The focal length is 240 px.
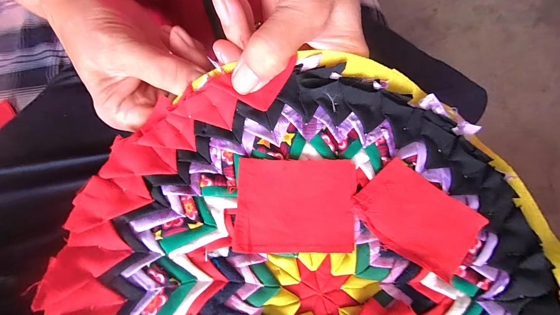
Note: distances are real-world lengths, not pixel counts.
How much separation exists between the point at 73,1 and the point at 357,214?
0.210m

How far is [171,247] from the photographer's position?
0.464ft

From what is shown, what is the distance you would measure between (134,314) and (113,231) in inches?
1.86

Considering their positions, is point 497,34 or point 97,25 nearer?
point 97,25

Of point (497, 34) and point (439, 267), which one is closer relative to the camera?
point (439, 267)

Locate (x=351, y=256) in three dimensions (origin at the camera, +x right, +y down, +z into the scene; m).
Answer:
(0.043, 0.060, 0.144)

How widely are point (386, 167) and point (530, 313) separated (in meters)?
0.109

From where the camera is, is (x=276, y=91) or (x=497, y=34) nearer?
(x=276, y=91)

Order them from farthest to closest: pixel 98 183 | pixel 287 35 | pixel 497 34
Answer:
pixel 497 34
pixel 98 183
pixel 287 35

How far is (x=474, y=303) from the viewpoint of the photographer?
0.445 ft

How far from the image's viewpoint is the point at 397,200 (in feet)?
0.475

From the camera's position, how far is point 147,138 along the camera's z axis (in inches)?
5.77

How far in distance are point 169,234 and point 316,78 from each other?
12.9 cm

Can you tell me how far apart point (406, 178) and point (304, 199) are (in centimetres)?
6.6

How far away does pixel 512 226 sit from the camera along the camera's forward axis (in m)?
0.144

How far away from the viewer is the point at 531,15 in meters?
1.187

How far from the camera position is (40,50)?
435mm

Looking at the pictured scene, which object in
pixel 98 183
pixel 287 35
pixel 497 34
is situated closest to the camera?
pixel 287 35

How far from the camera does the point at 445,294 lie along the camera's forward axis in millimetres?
137

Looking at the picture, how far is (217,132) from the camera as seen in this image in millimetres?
148

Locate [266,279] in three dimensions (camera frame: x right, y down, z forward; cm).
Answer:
(-0.8, 7.1, 13.9)

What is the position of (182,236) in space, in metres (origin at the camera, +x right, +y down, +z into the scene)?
(-0.058, 0.047, 0.142)

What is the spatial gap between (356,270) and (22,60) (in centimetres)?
63.8
